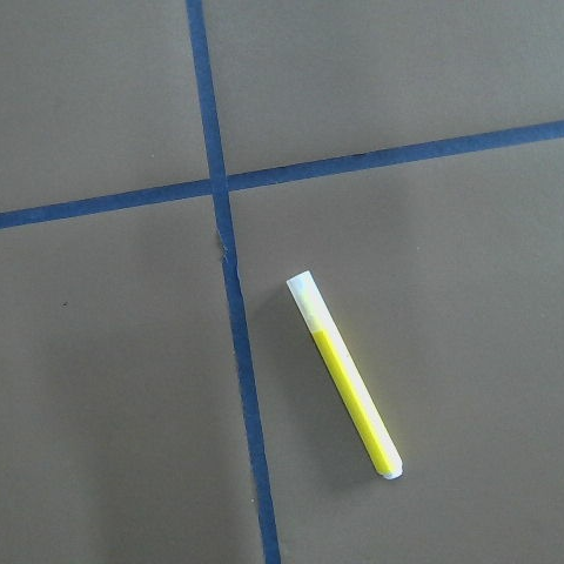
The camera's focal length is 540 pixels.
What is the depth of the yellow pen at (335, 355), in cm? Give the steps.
Actual size ≈ 13.3 cm
Endpoints: (297, 275), (394, 477)
Size in the image = √((394 − 297)² + (477 − 275)²) = 224 px
Depth = focal length × actual size ÷ size in the image = 540 × 13.3 ÷ 224 = 32.1 cm
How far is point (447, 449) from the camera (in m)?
0.330
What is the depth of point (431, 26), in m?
0.334
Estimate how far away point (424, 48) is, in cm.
33.4
